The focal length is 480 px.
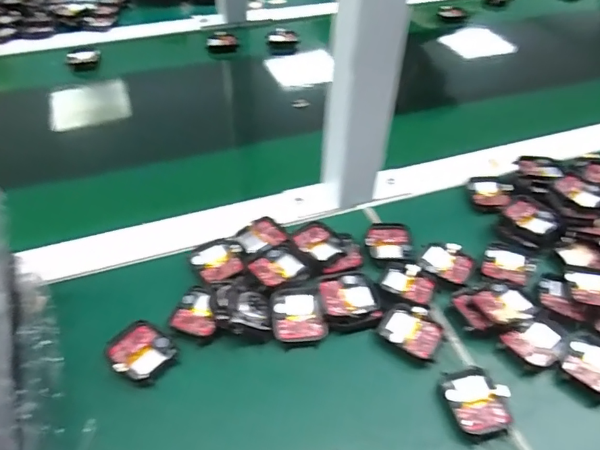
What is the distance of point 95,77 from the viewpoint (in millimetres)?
664

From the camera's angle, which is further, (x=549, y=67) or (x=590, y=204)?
(x=549, y=67)

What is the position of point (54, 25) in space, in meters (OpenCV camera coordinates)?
(-0.359, -0.291, 0.700)

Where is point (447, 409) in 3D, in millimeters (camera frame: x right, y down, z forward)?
(98, 122, 317)

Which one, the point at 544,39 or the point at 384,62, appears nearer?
the point at 384,62

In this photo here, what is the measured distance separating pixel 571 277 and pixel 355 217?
0.183m

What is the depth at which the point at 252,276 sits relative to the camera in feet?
1.227

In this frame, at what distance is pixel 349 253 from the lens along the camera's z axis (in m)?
0.400

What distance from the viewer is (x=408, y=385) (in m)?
0.331

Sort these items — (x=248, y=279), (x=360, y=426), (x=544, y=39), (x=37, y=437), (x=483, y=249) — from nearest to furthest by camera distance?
1. (x=37, y=437)
2. (x=360, y=426)
3. (x=248, y=279)
4. (x=483, y=249)
5. (x=544, y=39)

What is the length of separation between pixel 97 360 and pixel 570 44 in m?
1.890

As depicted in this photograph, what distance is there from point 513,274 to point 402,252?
9.1cm

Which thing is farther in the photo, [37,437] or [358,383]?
[358,383]

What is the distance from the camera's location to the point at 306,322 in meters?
0.358

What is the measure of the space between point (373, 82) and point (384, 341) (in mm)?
192

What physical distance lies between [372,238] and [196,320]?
0.535 feet

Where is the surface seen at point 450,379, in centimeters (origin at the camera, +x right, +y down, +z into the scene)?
(10.3, 10.6, 32.9)

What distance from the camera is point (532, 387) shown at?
0.337m

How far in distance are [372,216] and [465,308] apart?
0.400ft

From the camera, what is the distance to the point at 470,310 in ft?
1.196

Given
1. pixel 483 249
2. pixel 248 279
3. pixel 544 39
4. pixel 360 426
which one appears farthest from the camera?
pixel 544 39

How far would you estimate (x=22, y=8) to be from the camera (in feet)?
2.412

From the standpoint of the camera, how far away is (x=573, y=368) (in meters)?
0.336
